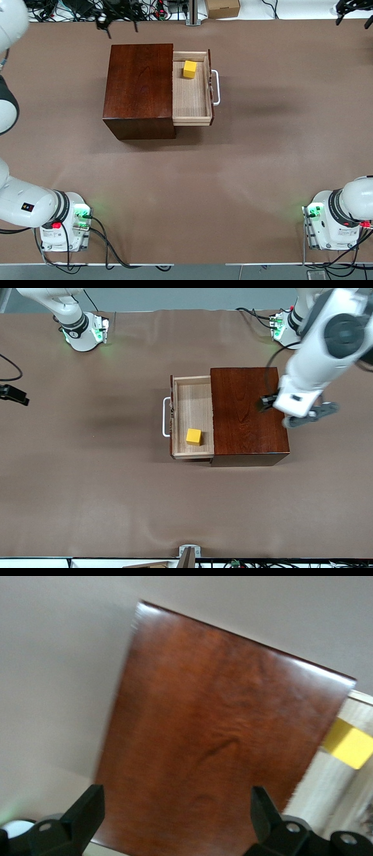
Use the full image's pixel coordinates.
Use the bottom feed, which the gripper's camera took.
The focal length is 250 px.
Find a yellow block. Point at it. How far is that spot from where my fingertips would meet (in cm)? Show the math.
Where the fingertips would meet: pixel (177, 798), depth ≈ 16.4 cm
Yellow block: pixel (350, 745), depth ≈ 34.5 cm
Ahead = object depth − fingertip depth = 34.5 − 16.4 = 18.1 cm
Right of the fingertips ≈ 22.9 cm
Down from the fingertips ≈ -0.6 cm
Straight-line distance = √(ahead² + right² + down²) = √(18.1² + 22.9² + (-0.6)²) = 29.2 cm
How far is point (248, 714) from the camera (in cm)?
29.8
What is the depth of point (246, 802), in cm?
32.8
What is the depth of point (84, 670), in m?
0.52
